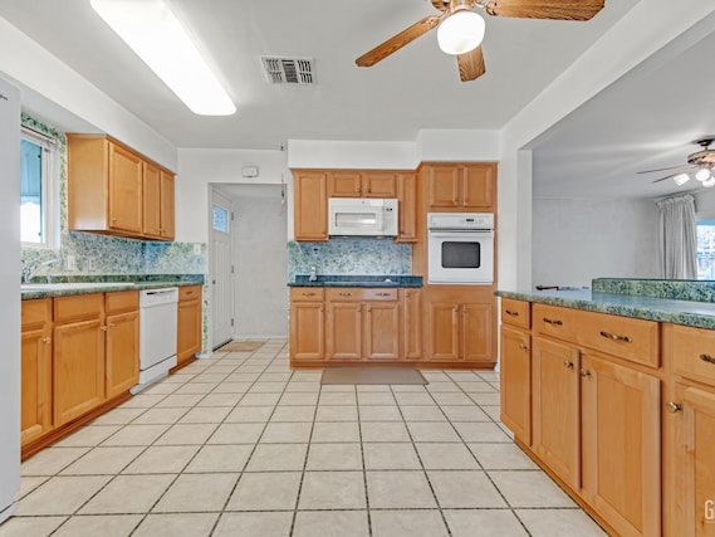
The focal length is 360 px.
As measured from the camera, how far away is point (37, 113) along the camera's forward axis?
2.62 m

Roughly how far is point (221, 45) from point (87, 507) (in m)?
2.60

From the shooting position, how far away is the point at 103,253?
3498 millimetres

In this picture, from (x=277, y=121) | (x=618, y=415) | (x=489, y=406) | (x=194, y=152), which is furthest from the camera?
(x=194, y=152)

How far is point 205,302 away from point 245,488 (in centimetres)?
296

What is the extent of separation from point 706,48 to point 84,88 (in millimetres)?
4279

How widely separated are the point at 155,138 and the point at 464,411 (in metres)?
3.95

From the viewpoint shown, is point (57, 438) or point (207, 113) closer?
point (57, 438)

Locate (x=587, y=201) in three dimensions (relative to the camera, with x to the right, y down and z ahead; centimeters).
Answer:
(453, -132, 717)

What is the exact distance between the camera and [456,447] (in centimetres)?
209

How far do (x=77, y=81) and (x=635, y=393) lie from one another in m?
3.77

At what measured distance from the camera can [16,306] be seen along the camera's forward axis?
1.54 metres

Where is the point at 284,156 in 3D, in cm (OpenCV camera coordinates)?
(-89, -137, 437)

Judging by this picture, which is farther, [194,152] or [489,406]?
[194,152]

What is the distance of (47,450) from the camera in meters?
2.02

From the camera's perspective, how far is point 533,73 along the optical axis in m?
2.64

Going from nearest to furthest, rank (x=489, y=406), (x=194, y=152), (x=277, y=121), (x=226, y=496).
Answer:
(x=226, y=496) → (x=489, y=406) → (x=277, y=121) → (x=194, y=152)

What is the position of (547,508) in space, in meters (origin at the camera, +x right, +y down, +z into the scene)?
(0.81, 1.03, 1.56)

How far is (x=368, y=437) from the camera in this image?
220 cm

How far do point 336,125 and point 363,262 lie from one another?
1576mm

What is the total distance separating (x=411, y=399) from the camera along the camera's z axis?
2.89 metres

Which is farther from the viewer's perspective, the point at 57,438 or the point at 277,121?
the point at 277,121

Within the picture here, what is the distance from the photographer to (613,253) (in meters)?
7.20
